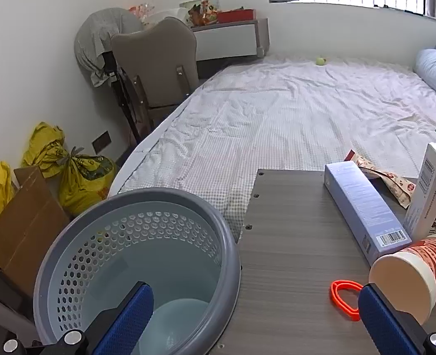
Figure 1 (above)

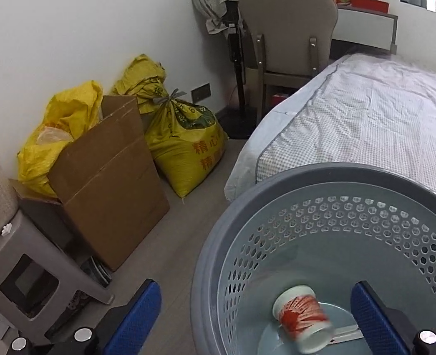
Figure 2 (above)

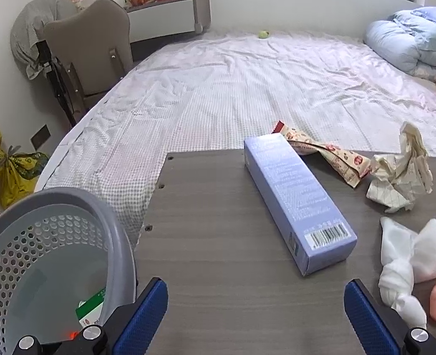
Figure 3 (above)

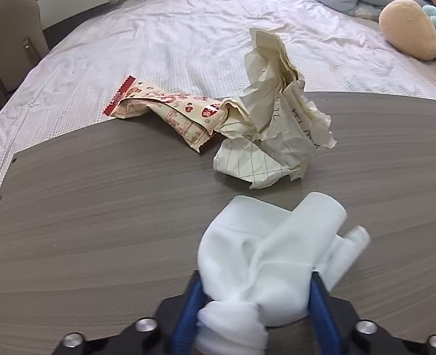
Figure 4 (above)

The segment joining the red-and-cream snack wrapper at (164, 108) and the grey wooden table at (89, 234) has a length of 10.1 cm.
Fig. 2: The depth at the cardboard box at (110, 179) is 81.6 cm.
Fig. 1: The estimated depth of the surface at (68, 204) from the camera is 118.3 cm.
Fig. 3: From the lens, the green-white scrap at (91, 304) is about 32.2 cm away.
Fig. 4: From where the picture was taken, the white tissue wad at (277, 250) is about 10.8 cm away.
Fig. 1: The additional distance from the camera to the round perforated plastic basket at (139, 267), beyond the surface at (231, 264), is 17.6 cm.
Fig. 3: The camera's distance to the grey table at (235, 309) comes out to 17.0 cm.
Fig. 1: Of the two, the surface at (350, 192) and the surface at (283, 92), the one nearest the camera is the surface at (350, 192).
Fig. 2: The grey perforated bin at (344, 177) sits 23.5 cm from the camera.
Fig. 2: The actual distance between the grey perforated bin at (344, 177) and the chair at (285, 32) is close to 105.1 cm.
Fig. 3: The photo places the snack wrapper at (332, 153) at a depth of 25.5 cm.
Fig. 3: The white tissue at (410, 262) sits 14.6 cm from the camera.
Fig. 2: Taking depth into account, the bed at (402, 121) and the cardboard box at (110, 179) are 89.2 cm apart.
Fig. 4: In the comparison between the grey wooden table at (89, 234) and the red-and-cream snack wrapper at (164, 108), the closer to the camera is the grey wooden table.
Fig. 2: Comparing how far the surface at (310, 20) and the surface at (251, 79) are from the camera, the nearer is the surface at (310, 20).
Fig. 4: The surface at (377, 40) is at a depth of 61.5 cm.
